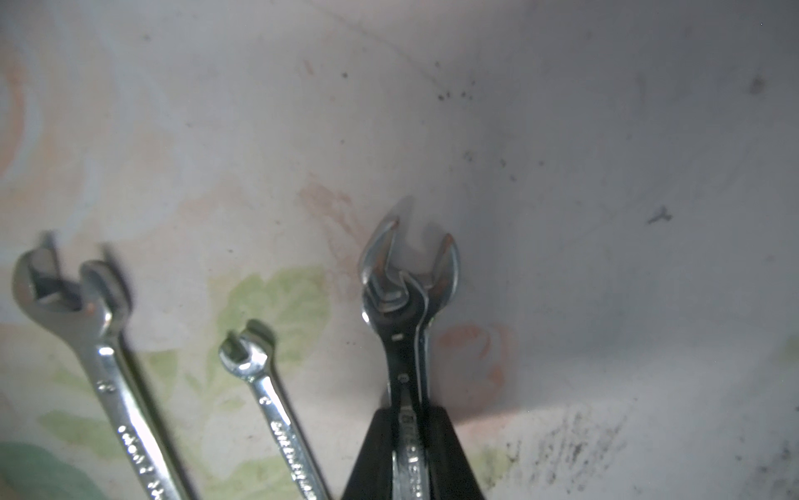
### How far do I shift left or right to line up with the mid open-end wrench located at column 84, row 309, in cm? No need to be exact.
9 cm to the left

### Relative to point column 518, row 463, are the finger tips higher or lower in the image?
higher

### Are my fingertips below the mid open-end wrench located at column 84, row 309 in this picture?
yes

